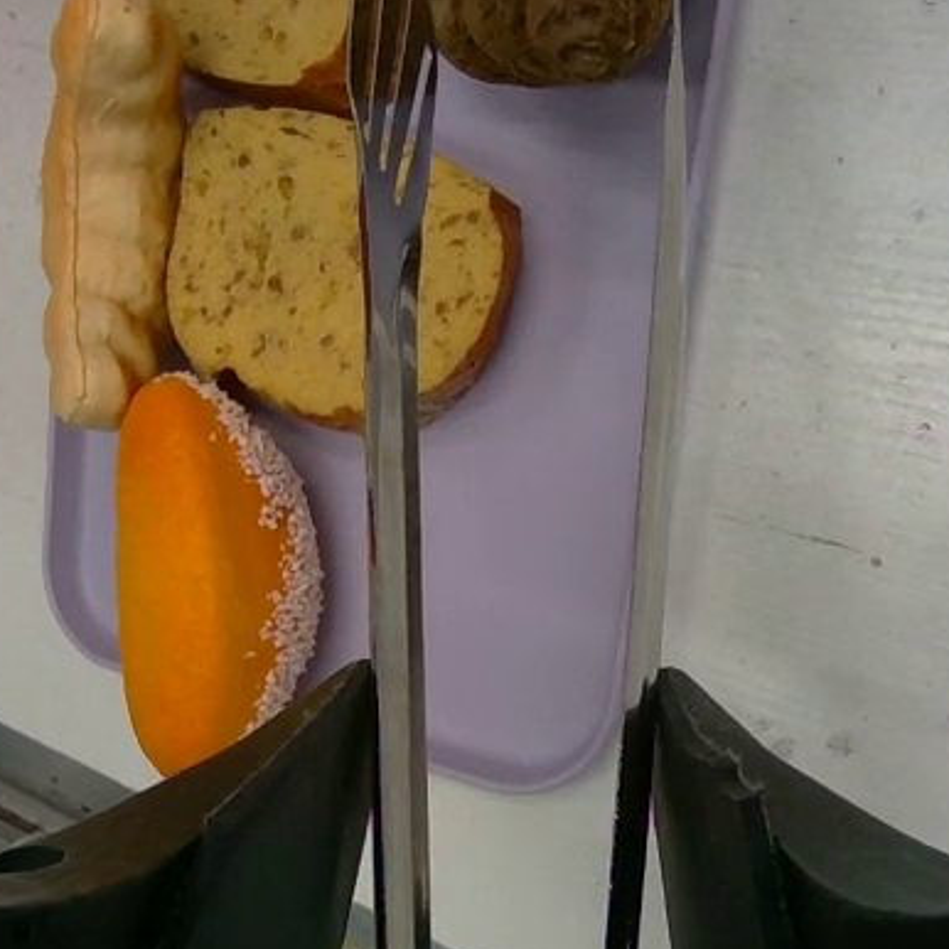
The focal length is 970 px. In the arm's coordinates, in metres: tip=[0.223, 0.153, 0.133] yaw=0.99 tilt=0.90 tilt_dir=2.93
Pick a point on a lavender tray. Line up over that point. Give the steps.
Lavender tray: pixel (534, 460)
Spot straight below the gripper: (718, 619)
Offset right in the picture ≈ -0.052 m
Offset up in the picture ≈ 0.043 m
Picture right, in the arm's axes = (cos(yaw), sin(yaw)) = (cos(0.99), sin(0.99)) = (0.549, 0.836)
Picture up, in the arm's axes = (-sin(yaw), cos(yaw)) = (-0.836, 0.549)
Move = offset right * picture right + offset up * picture up = -0.052 * (0.549, 0.836) + 0.043 * (-0.836, 0.549) = (-0.064, -0.020) m
New position = tip + move = (0.223, 0.153) + (-0.064, -0.020) = (0.159, 0.133) m
Distance to move = sqrt((-0.064)^2 + (-0.020)^2) = 0.067 m
Lined up already (within 0.02 m)? 0.067 >= 0.02, so no
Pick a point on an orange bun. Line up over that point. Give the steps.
Orange bun: pixel (217, 544)
Spot straight below the gripper: (718, 619)
Offset right in the picture ≈ -0.125 m
Offset up in the picture ≈ 0.019 m
Picture right, in the arm's axes = (cos(yaw), sin(yaw)) = (cos(0.99), sin(0.99)) = (0.549, 0.836)
Picture up, in the arm's axes = (-sin(yaw), cos(yaw)) = (-0.836, 0.549)
Move = offset right * picture right + offset up * picture up = -0.125 * (0.549, 0.836) + 0.019 * (-0.836, 0.549) = (-0.085, -0.094) m
New position = tip + move = (0.223, 0.153) + (-0.085, -0.094) = (0.138, 0.059) m
Distance to move = sqrt((-0.085)^2 + (-0.094)^2) = 0.127 m
Lined up already (within 0.02 m)? 0.127 >= 0.02, so no
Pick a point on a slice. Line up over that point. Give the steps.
Slice: pixel (266, 252)
Spot straight below the gripper: (718, 619)
Offset right in the picture ≈ -0.127 m
Offset up in the picture ≈ 0.104 m
Picture right, in the arm's axes = (cos(yaw), sin(yaw)) = (cos(0.99), sin(0.99)) = (0.549, 0.836)
Picture up, in the arm's axes = (-sin(yaw), cos(yaw)) = (-0.836, 0.549)
Move = offset right * picture right + offset up * picture up = -0.127 * (0.549, 0.836) + 0.104 * (-0.836, 0.549) = (-0.157, -0.049) m
New position = tip + move = (0.223, 0.153) + (-0.157, -0.049) = (0.066, 0.104) m
Distance to move = sqrt((-0.157)^2 + (-0.049)^2) = 0.164 m
Lined up already (within 0.02 m)? 0.164 >= 0.02, so no
